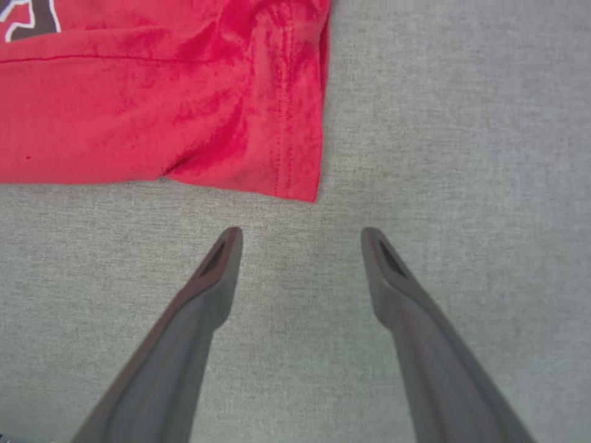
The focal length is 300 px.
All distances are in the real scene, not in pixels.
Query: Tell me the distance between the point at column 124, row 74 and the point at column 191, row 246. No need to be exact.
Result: Around 9 cm
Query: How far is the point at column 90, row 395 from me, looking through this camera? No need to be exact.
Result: Around 16 cm
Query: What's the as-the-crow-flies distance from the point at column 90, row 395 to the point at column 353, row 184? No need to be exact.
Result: Around 17 cm
